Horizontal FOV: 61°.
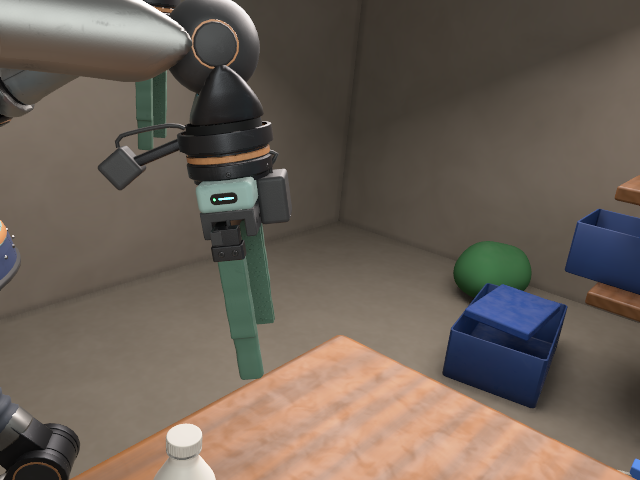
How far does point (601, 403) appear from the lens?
2.200m

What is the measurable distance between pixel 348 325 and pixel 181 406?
3.079 ft

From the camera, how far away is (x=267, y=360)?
2.275m

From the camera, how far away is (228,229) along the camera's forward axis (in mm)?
373

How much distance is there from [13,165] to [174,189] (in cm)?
81.5

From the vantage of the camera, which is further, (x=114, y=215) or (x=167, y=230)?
(x=167, y=230)

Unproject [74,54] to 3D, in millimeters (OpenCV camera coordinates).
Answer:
(-154, -116, 343)

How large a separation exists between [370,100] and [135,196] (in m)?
1.776

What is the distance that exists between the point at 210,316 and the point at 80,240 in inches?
27.82

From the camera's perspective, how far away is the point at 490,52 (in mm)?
3144

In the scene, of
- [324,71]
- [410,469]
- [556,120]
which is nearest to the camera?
[410,469]

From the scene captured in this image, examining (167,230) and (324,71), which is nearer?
(167,230)

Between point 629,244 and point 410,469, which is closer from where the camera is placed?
point 410,469

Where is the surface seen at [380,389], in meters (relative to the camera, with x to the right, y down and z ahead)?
(0.091, 0.225, 0.824)

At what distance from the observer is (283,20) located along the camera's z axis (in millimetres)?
3142

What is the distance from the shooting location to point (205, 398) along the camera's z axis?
2003 mm

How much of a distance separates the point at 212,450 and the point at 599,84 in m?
2.864

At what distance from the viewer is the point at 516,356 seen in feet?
6.880

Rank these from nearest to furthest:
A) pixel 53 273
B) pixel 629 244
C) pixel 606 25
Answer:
pixel 629 244, pixel 53 273, pixel 606 25

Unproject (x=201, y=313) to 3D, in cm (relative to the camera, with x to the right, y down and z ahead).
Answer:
(-56.3, 35.0, 260.0)

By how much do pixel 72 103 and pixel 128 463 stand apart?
2.092 m

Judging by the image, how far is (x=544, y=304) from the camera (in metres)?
2.423

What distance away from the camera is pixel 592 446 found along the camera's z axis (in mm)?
1946
